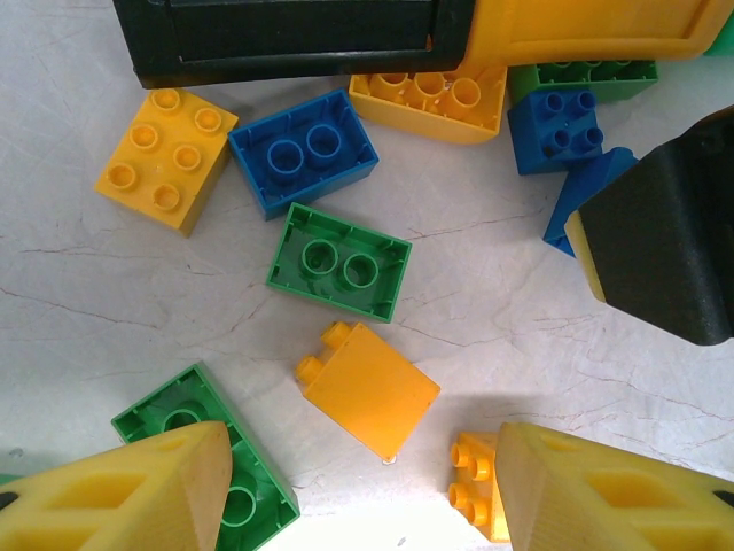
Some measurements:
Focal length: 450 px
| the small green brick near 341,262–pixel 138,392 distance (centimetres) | 9.1 |
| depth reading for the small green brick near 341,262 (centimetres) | 17.7 |
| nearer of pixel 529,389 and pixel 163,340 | pixel 163,340 |
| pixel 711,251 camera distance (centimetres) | 12.1 |
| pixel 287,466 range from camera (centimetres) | 17.6 |
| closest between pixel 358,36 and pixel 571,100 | pixel 358,36 |
